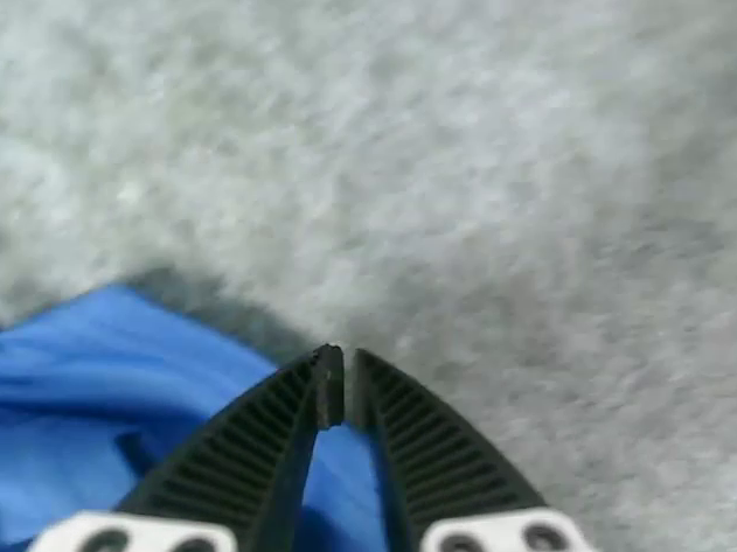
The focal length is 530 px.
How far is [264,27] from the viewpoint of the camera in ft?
0.335

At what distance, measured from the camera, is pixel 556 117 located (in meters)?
0.110

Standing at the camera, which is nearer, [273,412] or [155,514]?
[155,514]

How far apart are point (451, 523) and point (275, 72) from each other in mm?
87

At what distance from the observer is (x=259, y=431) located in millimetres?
97

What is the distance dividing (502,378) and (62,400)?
0.339 feet

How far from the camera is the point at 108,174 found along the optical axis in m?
0.111

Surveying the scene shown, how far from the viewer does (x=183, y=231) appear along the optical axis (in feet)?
0.381

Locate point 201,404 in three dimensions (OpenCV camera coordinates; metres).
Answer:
(-0.038, 0.029, 0.122)

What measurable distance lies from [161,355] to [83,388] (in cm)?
1.9

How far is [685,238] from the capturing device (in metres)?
0.121

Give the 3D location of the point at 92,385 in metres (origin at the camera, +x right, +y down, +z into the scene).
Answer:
(-0.061, 0.024, 0.118)

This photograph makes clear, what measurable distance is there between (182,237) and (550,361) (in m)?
0.093

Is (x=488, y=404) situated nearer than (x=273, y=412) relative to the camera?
No

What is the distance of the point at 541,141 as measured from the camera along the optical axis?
11.2 centimetres

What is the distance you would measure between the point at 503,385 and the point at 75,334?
0.101 m

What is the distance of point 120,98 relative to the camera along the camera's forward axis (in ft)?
0.346

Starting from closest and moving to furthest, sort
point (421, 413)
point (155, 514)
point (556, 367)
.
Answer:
point (155, 514) < point (421, 413) < point (556, 367)

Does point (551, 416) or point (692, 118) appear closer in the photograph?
point (692, 118)

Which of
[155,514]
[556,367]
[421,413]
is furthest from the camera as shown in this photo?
[556,367]

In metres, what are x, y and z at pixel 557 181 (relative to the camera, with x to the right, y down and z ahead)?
(0.042, -0.021, 0.115)

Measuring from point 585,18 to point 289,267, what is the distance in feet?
0.264

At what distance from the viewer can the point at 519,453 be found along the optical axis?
143mm
